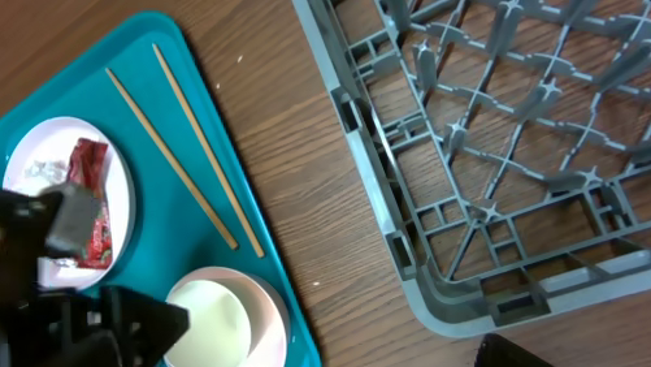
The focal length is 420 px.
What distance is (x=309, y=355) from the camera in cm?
36.3

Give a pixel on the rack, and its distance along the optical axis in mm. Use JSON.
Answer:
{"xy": [507, 113], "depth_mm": 330}

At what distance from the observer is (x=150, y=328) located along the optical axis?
252mm

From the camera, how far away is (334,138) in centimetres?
37.1

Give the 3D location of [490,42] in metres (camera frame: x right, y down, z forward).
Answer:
(0.113, -0.097, 0.302)

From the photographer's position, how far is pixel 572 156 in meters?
0.316

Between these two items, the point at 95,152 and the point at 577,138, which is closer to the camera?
the point at 577,138

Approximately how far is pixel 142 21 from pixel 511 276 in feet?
1.330

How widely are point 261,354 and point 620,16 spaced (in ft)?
1.157

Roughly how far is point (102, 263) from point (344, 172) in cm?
26.8

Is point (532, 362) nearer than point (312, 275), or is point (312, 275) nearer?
point (532, 362)

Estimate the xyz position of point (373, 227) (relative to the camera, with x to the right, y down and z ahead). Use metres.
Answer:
(0.040, 0.037, 0.359)

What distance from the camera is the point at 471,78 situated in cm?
33.9

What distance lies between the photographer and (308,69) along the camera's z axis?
38.0 cm

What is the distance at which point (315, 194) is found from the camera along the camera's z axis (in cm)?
37.4

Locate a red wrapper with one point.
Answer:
(99,240)

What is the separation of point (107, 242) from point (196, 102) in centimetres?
17.6

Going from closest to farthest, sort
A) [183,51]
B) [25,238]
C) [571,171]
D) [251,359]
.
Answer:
[25,238]
[571,171]
[251,359]
[183,51]

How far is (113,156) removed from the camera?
1.394 feet
